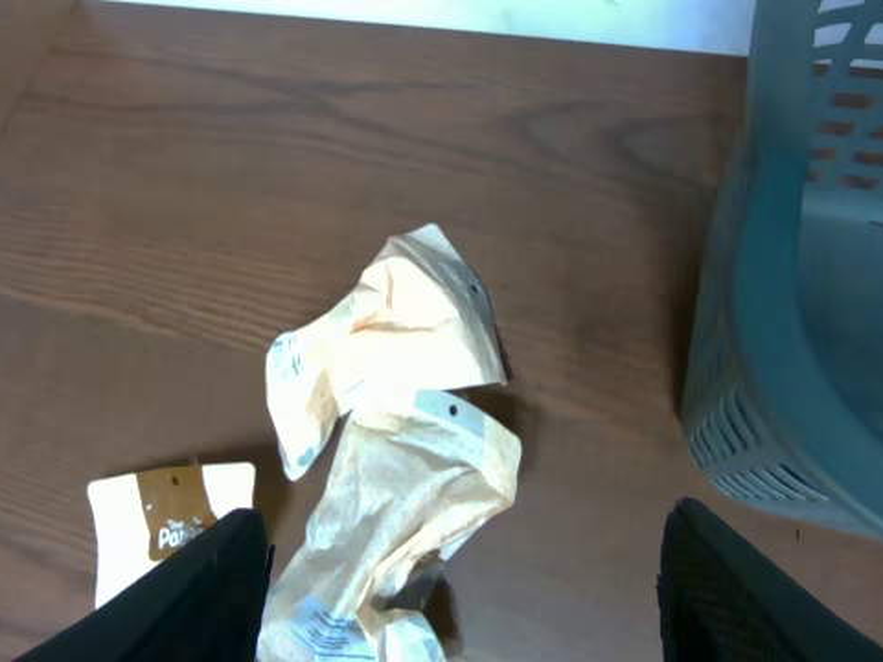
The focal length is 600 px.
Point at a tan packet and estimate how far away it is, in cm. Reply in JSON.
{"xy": [405, 341], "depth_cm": 41.7}
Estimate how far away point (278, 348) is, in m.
0.416
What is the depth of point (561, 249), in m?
0.480
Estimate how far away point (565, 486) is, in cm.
41.8
